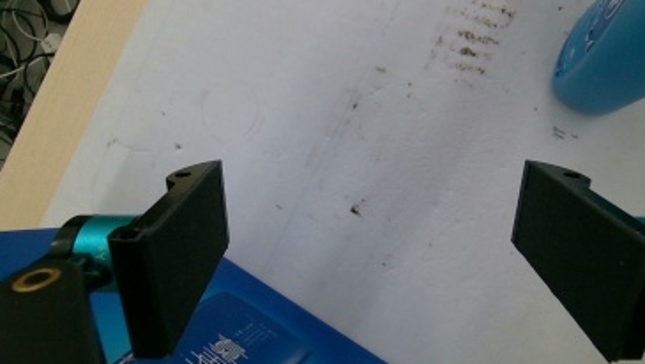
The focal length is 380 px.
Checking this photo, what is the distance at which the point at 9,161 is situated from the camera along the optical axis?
1.273 feet

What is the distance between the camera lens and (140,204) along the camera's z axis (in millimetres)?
326

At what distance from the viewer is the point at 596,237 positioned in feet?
0.244

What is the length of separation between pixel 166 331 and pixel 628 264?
86 millimetres

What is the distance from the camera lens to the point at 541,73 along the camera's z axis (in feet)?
0.812

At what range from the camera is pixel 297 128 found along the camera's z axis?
0.292 m

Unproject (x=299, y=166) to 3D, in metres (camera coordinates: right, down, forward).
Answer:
(-0.017, -0.011, 0.290)

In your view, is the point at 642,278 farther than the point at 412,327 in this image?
No

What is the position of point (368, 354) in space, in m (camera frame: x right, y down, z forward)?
(0.032, 0.119, 0.265)

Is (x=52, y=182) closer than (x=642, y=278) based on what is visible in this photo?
No

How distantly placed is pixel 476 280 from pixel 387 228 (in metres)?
0.067

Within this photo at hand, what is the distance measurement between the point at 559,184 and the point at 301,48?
0.795ft

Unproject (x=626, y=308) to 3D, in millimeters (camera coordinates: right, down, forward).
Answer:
(55, 23, 67)

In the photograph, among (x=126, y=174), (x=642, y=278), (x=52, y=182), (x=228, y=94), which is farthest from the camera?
(x=52, y=182)

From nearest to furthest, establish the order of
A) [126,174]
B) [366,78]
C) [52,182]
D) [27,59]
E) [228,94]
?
[366,78], [228,94], [126,174], [52,182], [27,59]

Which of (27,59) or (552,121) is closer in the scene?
(552,121)

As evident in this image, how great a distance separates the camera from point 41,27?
126.4 cm

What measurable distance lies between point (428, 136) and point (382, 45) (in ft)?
0.249

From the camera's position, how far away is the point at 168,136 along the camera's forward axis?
322 mm

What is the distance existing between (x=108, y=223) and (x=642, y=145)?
0.948 feet

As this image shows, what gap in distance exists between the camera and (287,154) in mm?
293

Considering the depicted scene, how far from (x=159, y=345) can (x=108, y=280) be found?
16 millimetres

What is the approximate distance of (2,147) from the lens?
4.199ft
